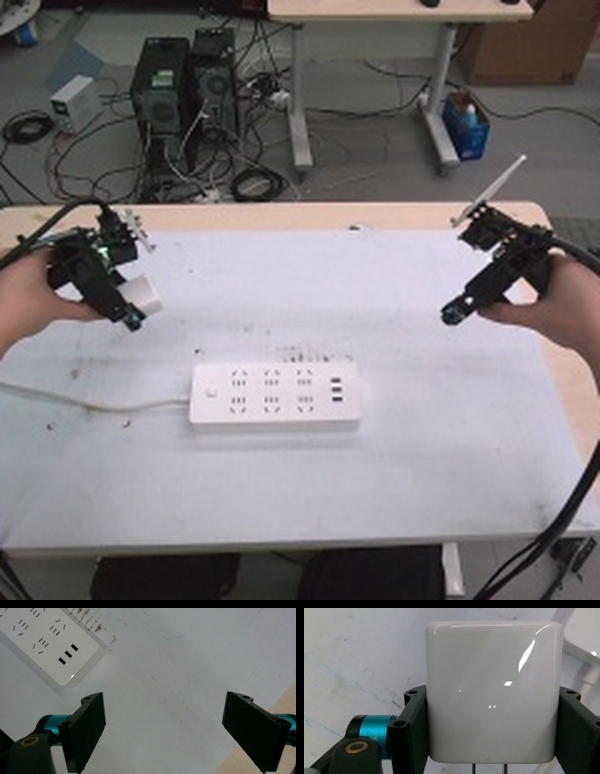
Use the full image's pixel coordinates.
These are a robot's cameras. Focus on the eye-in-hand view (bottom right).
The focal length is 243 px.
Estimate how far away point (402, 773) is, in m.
0.075
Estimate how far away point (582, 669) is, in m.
0.213
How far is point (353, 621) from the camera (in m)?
0.231
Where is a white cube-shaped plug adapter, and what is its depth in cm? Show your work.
Location: (491, 689)
Edge pixels: (494, 621), (494, 763)
Size in pixels = 763 - 621 = 142 px
Real size ≈ 5.3 cm
Depth = focal length × real size / size in pixels = 243 × 5.3 / 142 = 9.1 cm
